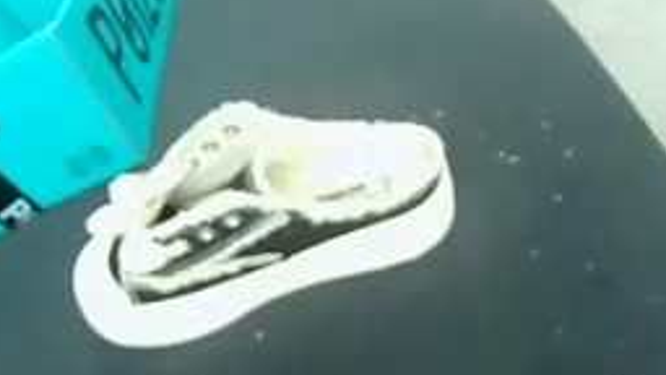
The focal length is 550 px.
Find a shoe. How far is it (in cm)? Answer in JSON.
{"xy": [261, 227], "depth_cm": 27.4}
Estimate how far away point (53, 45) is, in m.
0.34
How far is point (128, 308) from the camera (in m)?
0.31
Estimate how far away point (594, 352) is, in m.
0.28
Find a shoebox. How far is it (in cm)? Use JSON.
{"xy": [35, 97], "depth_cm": 36.2}
